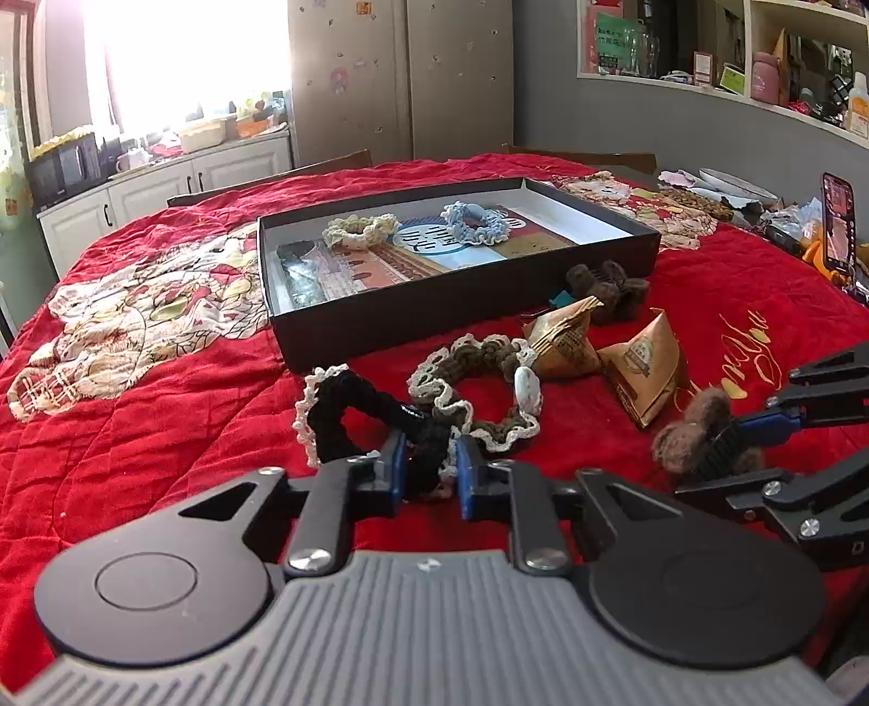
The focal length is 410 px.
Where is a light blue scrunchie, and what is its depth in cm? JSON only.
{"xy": [493, 231], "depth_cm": 36.0}
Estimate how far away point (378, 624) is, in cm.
4.4
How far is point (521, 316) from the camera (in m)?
0.273
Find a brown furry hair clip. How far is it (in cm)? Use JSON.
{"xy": [680, 445], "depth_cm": 13.9}
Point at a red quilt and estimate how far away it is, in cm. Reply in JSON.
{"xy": [209, 415], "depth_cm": 20.0}
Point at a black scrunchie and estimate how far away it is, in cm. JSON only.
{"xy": [345, 390], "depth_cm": 16.2}
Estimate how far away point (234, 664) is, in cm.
3.4
